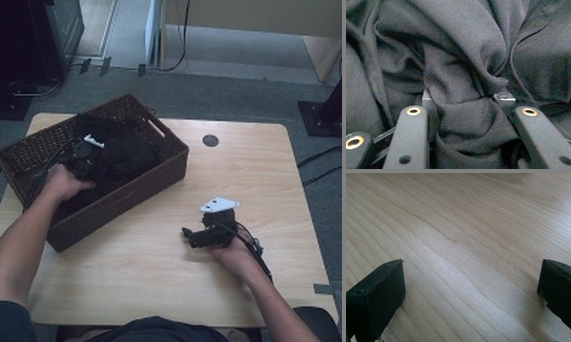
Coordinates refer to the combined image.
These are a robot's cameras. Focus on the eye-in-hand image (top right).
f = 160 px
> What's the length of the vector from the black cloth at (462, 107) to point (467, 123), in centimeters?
approximately 0.9 centimeters
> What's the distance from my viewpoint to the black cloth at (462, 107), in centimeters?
approximately 8.3 centimeters
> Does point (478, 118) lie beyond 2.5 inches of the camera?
yes
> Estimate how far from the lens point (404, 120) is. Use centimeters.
approximately 7.2 centimeters
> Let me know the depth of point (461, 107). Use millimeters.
approximately 83 millimeters
